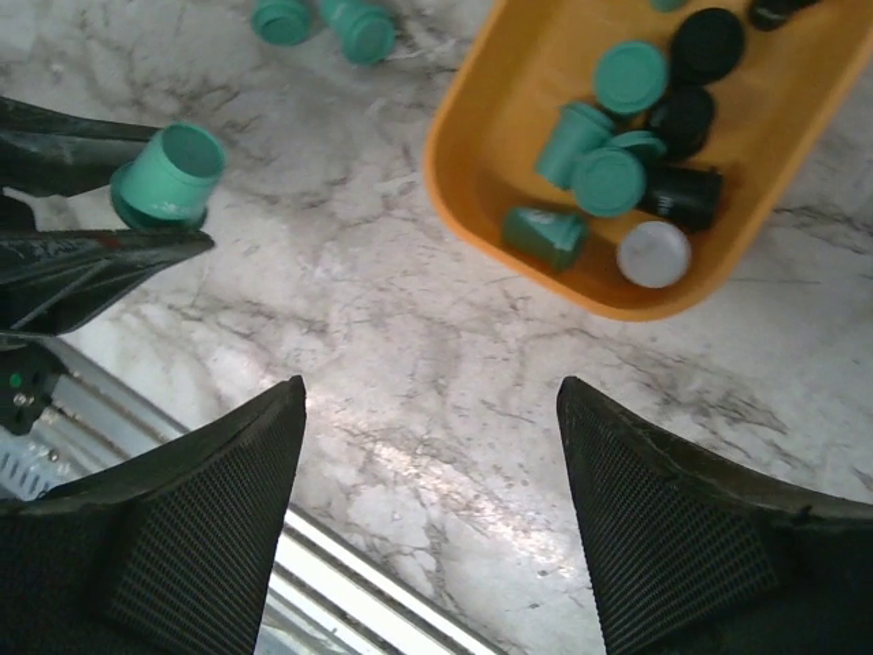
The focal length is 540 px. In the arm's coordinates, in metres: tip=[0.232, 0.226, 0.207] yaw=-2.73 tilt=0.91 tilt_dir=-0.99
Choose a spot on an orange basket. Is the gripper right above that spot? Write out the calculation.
Orange basket: pixel (532, 60)
Going straight down, the gripper lands at: (497, 364)
Offset right in the picture ~ 0.026 m
Offset up in the picture ~ 0.184 m
Picture right, in the arm's axes = (cos(yaw), sin(yaw)) = (cos(-2.73), sin(-2.73)) = (-0.916, -0.400)
Picture up, in the arm's axes = (-sin(yaw), cos(yaw)) = (0.400, -0.916)
Move = offset right * picture right + offset up * picture up = 0.026 * (-0.916, -0.400) + 0.184 * (0.400, -0.916) = (0.050, -0.179) m
Target = tip + move = (0.232, 0.226) + (0.050, -0.179) = (0.282, 0.047) m
Distance to move = sqrt(0.050**2 + (-0.179)**2) = 0.186 m
Lined up (within 0.02 m)? 0.186 >= 0.02, so no
